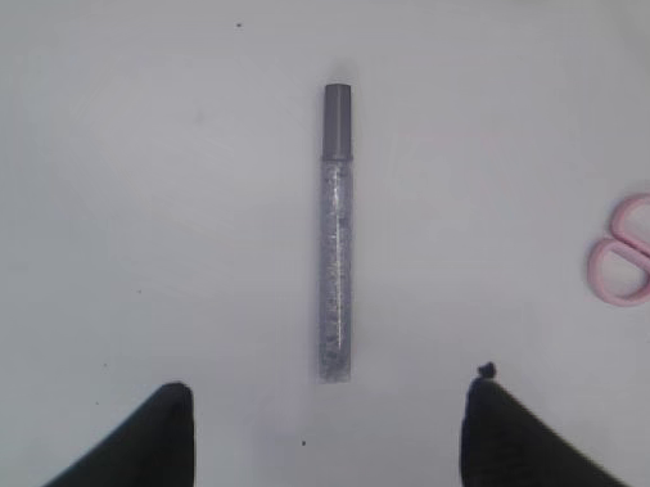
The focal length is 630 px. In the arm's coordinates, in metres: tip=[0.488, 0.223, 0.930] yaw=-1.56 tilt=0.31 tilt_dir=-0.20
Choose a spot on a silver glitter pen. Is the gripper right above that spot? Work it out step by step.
Silver glitter pen: pixel (337, 145)
Where the gripper would land: (299, 316)
Gap right in the picture: about 0.015 m
Gap up in the picture: about 0.074 m
Picture right, in the arm's axes = (cos(yaw), sin(yaw)) = (cos(-1.56), sin(-1.56)) = (0.011, -1.000)
Picture up, in the arm's axes = (-sin(yaw), cos(yaw)) = (1.000, 0.011)
Move = gap right * picture right + gap up * picture up = 0.015 * (0.011, -1.000) + 0.074 * (1.000, 0.011) = (0.074, -0.014) m
Goal = tip + move = (0.488, 0.223) + (0.074, -0.014) = (0.562, 0.209) m
Distance to move = sqrt(0.074^2 + (-0.014)^2) = 0.075 m
Lined up (within 0.02 m)? 0.075 >= 0.02, so no
